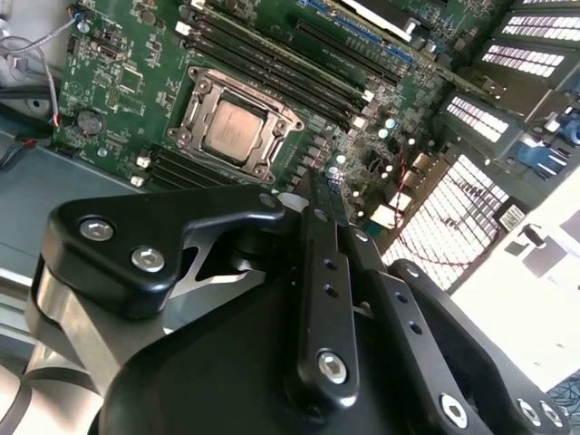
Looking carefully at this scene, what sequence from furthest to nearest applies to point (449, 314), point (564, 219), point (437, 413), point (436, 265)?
point (436, 265)
point (564, 219)
point (449, 314)
point (437, 413)

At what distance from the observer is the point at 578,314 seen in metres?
0.431

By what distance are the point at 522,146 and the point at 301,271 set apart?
0.170 m

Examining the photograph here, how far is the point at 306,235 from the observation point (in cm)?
10.6

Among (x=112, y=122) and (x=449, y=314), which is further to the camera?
(x=112, y=122)

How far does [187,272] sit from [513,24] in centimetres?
27.6

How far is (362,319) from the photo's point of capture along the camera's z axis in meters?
0.090

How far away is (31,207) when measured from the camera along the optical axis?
0.848ft

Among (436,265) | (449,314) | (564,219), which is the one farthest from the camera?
(436,265)

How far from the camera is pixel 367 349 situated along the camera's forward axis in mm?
81

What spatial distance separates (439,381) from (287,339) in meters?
0.031

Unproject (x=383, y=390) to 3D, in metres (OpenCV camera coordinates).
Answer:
(0.019, 0.035, 0.072)

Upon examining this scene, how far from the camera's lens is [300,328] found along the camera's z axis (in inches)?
2.75

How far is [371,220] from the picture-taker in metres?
0.341

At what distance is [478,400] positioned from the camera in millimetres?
84

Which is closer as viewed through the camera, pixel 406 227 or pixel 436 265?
pixel 436 265

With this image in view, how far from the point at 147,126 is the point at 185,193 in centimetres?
24.3

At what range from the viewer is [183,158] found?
0.321 metres

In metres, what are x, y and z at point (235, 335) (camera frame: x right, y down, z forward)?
(-0.010, 0.023, 0.070)

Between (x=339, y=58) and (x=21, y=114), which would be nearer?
(x=339, y=58)

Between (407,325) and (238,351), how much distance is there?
3.9 centimetres

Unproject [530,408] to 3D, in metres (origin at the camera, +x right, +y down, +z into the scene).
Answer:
(0.053, 0.042, 0.077)

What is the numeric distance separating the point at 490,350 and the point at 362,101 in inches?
8.87
